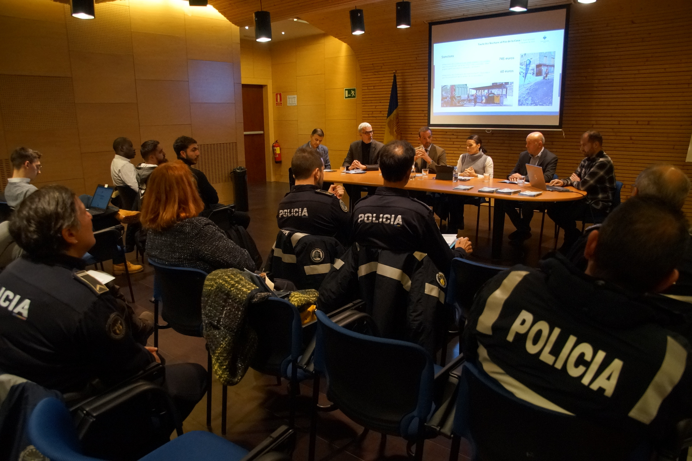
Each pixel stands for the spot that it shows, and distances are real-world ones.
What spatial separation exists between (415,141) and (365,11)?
2475 mm

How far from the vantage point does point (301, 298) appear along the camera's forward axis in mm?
2164

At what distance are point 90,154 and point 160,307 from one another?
3920 mm

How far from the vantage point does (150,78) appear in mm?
7141

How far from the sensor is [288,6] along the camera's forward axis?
22.6 feet

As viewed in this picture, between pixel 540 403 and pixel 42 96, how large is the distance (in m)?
7.08

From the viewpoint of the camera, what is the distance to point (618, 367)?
1.06 m

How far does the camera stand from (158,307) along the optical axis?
9.08 feet

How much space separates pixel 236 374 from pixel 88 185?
19.5ft

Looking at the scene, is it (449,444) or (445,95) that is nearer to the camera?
(449,444)

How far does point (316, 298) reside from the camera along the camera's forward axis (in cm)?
229

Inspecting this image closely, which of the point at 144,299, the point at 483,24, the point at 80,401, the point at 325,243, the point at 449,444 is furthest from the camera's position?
the point at 483,24

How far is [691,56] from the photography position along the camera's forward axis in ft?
19.2

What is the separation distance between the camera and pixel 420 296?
2174 millimetres

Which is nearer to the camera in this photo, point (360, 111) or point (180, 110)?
point (180, 110)

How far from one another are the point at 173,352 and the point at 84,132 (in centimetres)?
485

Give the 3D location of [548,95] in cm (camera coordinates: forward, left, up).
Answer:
(690, -306, 204)

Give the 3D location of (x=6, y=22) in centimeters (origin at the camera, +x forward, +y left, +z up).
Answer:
(573, 427, 261)

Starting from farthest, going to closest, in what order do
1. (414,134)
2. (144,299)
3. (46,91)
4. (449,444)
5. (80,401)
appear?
1. (414,134)
2. (46,91)
3. (144,299)
4. (449,444)
5. (80,401)

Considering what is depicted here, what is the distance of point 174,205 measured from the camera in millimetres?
2381

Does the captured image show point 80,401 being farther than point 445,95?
No

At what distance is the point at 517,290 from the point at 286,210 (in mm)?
1841

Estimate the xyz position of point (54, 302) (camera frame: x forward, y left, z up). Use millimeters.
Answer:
(1385, 886, -219)
